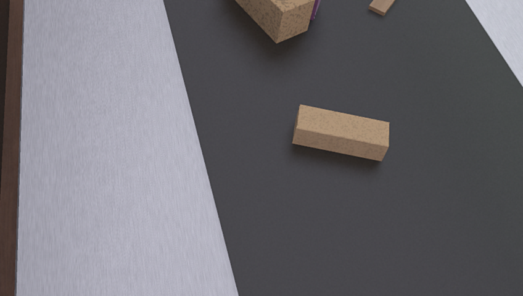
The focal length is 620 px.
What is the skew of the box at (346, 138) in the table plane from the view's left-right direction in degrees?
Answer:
~8 degrees
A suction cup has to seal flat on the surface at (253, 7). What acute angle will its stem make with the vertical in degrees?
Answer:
~90 degrees
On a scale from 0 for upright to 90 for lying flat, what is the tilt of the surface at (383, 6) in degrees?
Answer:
~90 degrees
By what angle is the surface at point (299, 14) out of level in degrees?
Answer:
~90 degrees
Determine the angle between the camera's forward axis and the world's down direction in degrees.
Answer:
~37 degrees
